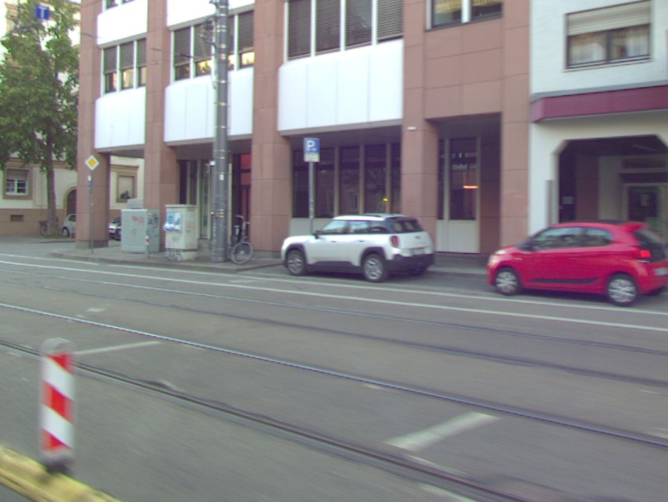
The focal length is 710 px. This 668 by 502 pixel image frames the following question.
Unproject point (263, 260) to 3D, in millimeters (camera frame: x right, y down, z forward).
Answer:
(-2128, 272, 22078)

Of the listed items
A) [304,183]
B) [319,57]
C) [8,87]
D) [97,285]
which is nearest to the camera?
[97,285]

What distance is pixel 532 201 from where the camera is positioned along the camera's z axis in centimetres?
1579

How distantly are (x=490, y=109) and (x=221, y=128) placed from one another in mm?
8217

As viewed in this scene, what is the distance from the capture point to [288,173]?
22100 mm

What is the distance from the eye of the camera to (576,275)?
41.4 ft

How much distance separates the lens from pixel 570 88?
49.4ft

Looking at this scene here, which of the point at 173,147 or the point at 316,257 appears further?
the point at 173,147

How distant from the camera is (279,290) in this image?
15.2 m

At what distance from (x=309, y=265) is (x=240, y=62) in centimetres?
909

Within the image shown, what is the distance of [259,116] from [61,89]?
27643mm

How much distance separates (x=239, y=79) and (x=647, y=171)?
12.8 m

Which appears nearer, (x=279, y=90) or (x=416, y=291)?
(x=416, y=291)

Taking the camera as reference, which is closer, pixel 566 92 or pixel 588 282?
pixel 588 282

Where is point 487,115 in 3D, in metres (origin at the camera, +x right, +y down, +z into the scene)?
(3.68, -3.13, 16.49)

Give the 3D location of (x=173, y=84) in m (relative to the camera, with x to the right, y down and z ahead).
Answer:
(-5.75, -5.87, 25.84)

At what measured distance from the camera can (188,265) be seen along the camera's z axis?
2148 centimetres

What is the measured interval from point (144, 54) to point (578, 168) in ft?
55.2

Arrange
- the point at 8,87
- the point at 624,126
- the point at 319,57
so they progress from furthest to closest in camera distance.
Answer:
the point at 8,87 → the point at 319,57 → the point at 624,126

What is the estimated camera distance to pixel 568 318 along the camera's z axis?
35.3 feet

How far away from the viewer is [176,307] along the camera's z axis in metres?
11.7

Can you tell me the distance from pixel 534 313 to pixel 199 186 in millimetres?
23751

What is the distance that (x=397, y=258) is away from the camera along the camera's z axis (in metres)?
15.8
